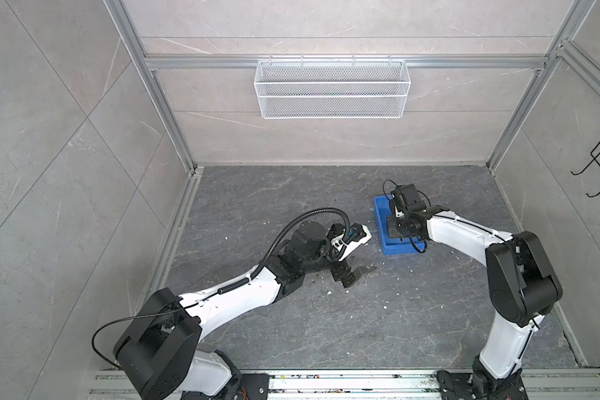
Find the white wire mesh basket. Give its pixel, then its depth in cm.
(353, 93), 90.1 cm
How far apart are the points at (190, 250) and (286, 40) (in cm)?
69.9
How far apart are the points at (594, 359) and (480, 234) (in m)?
0.592
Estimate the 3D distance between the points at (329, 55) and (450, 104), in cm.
44.6
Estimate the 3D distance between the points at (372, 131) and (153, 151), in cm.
75.0
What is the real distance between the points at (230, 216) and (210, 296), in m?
0.618
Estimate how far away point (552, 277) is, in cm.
51.5
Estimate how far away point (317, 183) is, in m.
1.182
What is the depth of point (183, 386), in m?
0.531
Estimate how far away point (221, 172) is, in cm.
121.5
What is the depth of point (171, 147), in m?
1.154
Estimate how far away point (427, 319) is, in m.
0.860
